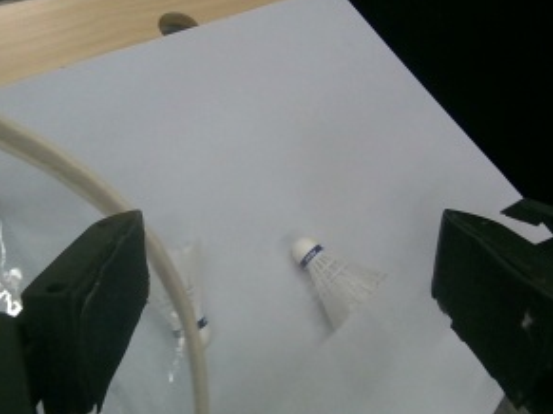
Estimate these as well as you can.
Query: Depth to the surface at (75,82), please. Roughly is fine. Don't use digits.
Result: thirty-six centimetres
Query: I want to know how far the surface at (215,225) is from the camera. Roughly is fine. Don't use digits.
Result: thirty-six centimetres
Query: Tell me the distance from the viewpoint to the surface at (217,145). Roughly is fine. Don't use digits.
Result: forty centimetres
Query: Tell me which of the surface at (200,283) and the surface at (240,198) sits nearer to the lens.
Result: the surface at (200,283)
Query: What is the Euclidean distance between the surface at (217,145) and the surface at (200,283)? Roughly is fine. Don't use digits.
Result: fourteen centimetres
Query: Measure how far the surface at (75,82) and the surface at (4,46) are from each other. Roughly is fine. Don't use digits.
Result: eight centimetres
